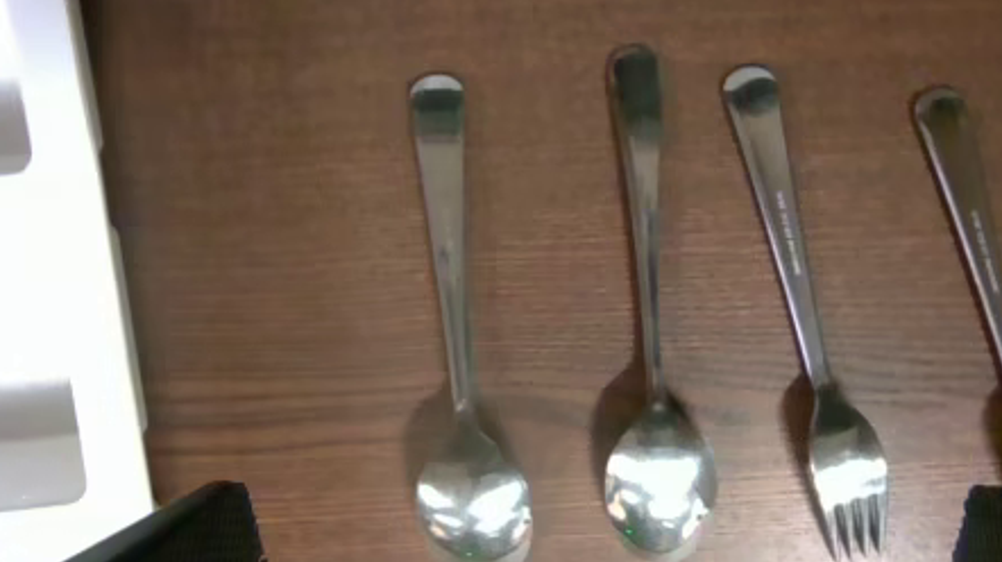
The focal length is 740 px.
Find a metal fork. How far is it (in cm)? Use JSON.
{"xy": [844, 449], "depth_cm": 27.1}
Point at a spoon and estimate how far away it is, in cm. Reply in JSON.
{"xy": [663, 465], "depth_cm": 26.8}
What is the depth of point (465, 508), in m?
0.27
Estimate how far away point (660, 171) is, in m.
0.27
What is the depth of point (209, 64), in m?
0.26
